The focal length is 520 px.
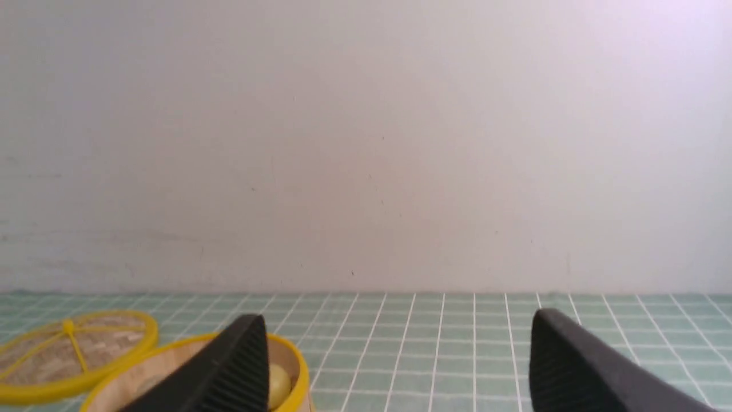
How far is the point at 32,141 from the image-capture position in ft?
2.929

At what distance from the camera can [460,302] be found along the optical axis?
0.820 m

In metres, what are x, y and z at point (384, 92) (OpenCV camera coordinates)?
(0.011, -0.179, 0.757)

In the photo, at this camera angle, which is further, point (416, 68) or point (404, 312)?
point (404, 312)

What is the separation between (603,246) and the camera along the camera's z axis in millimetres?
785

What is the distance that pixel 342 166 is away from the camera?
81.0 centimetres

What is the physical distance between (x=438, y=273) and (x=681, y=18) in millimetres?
486

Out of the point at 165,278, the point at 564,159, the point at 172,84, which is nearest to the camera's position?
the point at 564,159

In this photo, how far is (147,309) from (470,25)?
706mm

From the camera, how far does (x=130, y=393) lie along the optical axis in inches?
22.90

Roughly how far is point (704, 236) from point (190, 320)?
0.797 m

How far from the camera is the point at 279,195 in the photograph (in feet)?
2.782

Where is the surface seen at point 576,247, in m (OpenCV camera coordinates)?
(0.304, 0.049, 0.792)

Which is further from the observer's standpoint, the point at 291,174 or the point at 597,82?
the point at 291,174

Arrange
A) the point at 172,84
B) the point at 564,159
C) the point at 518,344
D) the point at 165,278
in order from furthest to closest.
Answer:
the point at 165,278, the point at 172,84, the point at 564,159, the point at 518,344

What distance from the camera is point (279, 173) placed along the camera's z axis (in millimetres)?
833

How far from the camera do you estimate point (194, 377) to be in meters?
0.087

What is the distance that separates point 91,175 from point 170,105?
0.681ft

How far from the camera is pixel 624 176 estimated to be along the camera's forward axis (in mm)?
743

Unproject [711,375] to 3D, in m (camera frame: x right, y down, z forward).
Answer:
(0.375, 0.180, 0.584)

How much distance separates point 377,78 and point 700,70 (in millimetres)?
427

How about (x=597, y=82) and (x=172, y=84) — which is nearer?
(x=597, y=82)

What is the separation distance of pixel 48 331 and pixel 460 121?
2.229 feet
